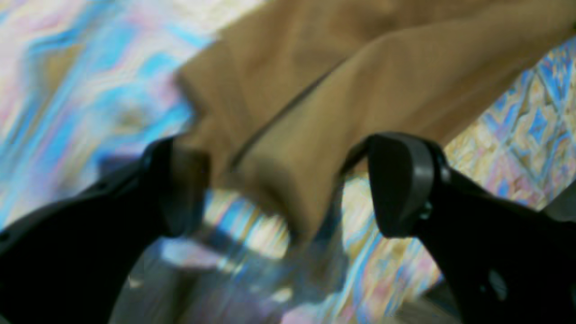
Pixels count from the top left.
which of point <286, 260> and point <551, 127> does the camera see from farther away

Point <551, 127>.

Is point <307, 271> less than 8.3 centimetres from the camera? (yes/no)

No.

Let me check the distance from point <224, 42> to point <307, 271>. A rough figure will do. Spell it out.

Thirteen centimetres.

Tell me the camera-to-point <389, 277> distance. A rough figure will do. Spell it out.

Eighteen centimetres.

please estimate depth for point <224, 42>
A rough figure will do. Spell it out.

Eleven centimetres.

